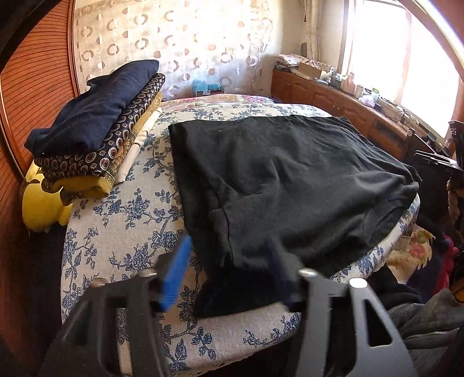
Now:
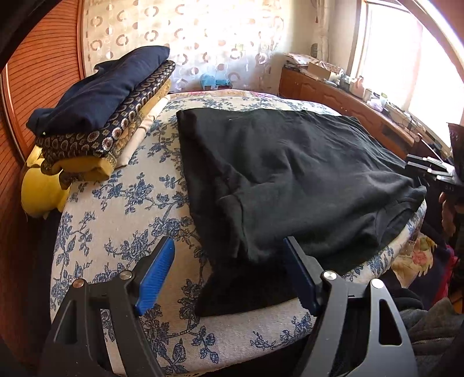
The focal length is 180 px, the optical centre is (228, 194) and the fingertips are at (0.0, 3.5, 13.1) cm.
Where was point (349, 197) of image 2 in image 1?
[336, 201]
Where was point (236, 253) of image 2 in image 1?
[223, 263]
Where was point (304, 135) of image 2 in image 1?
[294, 141]
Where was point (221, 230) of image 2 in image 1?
[213, 241]
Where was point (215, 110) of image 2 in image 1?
[205, 122]
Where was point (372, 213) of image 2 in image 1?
[360, 215]
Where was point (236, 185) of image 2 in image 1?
[226, 198]
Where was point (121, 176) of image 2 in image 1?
[119, 193]
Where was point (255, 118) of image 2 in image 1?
[244, 127]
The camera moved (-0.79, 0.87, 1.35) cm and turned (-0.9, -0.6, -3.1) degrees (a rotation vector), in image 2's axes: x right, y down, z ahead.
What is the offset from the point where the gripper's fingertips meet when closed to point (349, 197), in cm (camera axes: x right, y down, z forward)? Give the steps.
Same point in image 1: (336, 201)
Lens distortion: too large to triangulate
Depth by eye ≈ 15.7 cm
Right of the camera ≈ 12.6 cm
Down from the camera ≈ 0.3 cm
Offset = (right, down, depth) - fingertips = (12.6, 0.3, 15.7) - (0.0, 3.5, 13.1) = (12.6, -3.2, 2.6) cm
Would the fingertips close on that exact spot? no
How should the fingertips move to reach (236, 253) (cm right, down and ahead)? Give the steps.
Same point in image 1: (223, 263)
Lens distortion: small
With the camera's turn undone = (223, 263) rotated by (0.9, 0.6, 3.1) degrees = (221, 259)
Parallax in x = 221 - 236 = -15 px
Pixels from centre = 221 - 228 = -7 px
Depth = (focal length × move right - pixels from centre × move ahead) / parallax = (180 × (-0.79) - (-7) × 1.35) / (-15) = (-142.2 - (-9.45)) / (-15) = -132.75 / (-15) = 8.8 cm
Right of the camera = (x - centre x) × depth / focal length = (236 - 228) × 8.8 / 180 = 0.4 cm
Down from the camera = (y - centre y) × depth / focal length = (253 - 194) × 8.8 / 180 = 2.9 cm
Offset = (right, down, depth) - fingertips = (0.4, 2.9, 8.8) - (0.0, 3.5, 13.1) = (0.4, -0.6, -4.3) cm
Would the fingertips close on that exact spot? maybe
